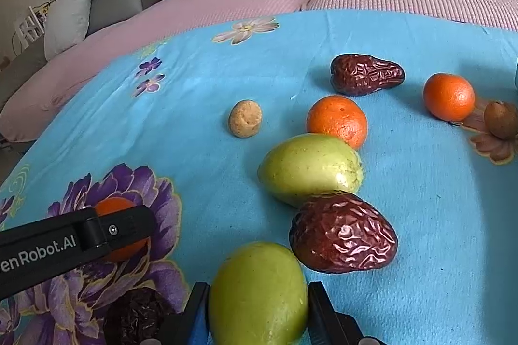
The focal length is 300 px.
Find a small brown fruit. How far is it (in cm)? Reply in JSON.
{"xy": [502, 119], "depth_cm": 12.6}
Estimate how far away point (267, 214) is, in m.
0.154
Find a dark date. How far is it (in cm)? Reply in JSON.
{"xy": [139, 317], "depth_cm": 11.4}
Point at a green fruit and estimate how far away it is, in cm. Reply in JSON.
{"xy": [257, 301], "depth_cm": 9.7}
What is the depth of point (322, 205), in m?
0.115
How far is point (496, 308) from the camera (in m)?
0.090
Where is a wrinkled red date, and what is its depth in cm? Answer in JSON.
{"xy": [343, 232], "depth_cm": 11.0}
